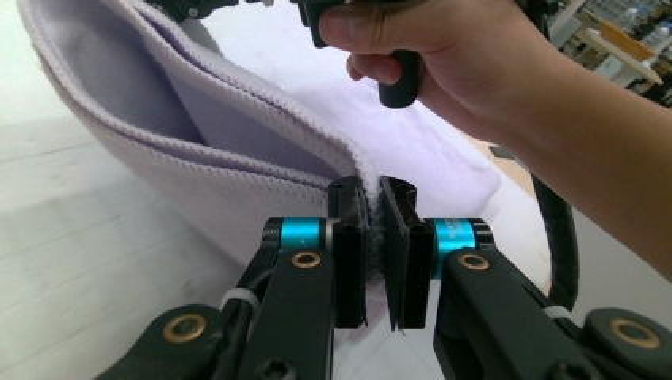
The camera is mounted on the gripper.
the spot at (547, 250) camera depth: 355mm
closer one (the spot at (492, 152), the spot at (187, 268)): the spot at (187, 268)
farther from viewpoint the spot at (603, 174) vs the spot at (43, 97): the spot at (43, 97)
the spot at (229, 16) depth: 384mm
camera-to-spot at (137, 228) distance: 186mm
